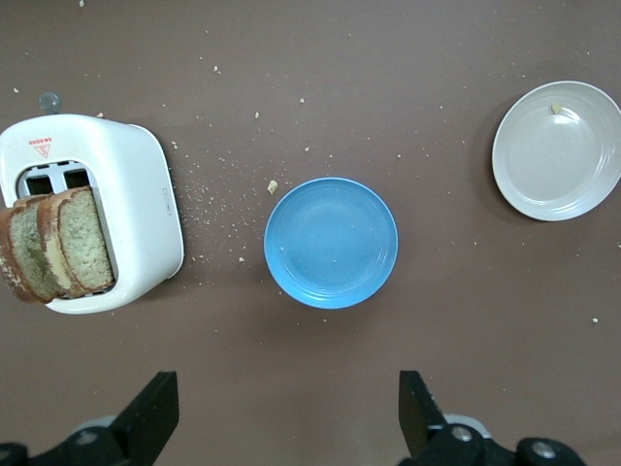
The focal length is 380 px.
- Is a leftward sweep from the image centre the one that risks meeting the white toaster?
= yes
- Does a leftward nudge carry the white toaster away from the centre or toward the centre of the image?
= away from the centre
